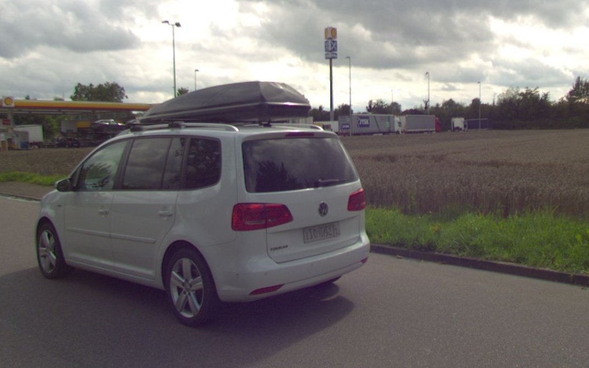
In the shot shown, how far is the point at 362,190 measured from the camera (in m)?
3.92

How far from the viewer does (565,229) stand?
6.57 m

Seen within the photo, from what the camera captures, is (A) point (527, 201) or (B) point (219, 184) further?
(A) point (527, 201)

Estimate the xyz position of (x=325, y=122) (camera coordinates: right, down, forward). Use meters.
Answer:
(0.28, -0.51, 4.66)

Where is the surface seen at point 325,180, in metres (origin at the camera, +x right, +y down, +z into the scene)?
(0.22, -0.03, 3.75)

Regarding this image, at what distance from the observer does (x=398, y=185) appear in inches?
162

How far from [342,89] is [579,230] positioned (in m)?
3.92

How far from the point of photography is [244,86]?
513cm

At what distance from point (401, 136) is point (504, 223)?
3314 mm

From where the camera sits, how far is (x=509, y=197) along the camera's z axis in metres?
8.25

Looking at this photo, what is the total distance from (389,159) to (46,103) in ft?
232

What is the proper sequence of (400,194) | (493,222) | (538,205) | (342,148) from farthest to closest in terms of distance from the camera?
(538,205), (493,222), (400,194), (342,148)

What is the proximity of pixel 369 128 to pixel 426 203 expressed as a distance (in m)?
0.79

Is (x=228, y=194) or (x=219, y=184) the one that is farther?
(x=219, y=184)

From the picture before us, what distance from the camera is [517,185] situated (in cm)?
817

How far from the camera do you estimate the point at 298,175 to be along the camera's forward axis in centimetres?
382

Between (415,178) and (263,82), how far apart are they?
162 centimetres

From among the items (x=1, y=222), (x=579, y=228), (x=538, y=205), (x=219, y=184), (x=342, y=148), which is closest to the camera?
(x=342, y=148)

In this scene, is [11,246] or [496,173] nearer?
[11,246]

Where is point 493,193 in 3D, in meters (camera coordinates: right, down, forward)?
(3.03, 0.14, 8.11)

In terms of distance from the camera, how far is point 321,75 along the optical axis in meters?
4.40

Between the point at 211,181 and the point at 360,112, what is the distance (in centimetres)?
144

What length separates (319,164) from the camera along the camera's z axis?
3.81 meters
